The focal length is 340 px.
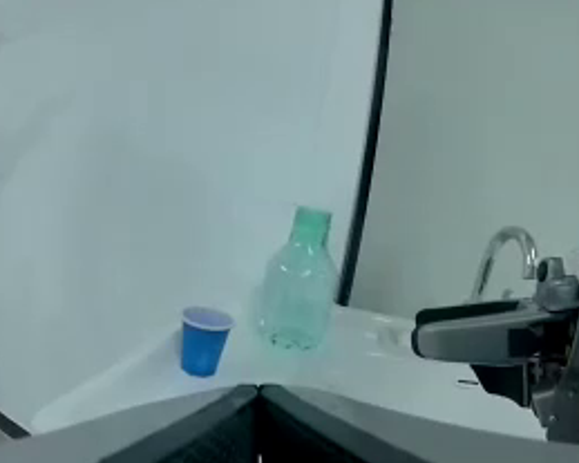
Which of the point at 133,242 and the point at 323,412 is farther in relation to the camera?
the point at 133,242

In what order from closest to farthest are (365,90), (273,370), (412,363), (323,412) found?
(323,412) → (273,370) → (412,363) → (365,90)

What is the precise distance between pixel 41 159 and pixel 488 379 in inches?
44.20

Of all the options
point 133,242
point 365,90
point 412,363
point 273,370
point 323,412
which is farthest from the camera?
point 133,242

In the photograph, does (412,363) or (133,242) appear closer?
(412,363)

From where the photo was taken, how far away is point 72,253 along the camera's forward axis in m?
0.817

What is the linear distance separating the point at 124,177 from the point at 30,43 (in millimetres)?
669

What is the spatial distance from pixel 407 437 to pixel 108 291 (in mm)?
888

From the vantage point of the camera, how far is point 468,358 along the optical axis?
8.48 inches

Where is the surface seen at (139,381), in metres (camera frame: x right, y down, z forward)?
(-0.169, 0.174, 0.347)

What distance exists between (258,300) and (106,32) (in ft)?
2.794

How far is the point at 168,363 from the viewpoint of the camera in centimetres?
41.0

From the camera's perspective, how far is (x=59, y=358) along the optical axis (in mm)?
839

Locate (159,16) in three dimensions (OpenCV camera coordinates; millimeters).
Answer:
(-335, -572, 759)

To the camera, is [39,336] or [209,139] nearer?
[209,139]

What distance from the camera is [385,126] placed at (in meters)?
0.806

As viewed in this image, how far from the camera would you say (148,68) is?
76.5 cm

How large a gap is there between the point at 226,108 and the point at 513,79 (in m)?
0.732

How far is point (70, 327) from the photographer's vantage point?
82.6 centimetres

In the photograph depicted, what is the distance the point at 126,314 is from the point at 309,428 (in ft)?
2.760

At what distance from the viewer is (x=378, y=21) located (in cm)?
66.8

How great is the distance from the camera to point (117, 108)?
78.3 cm

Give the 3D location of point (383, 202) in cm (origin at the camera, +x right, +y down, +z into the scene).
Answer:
(22.8, -7.0, 80.9)
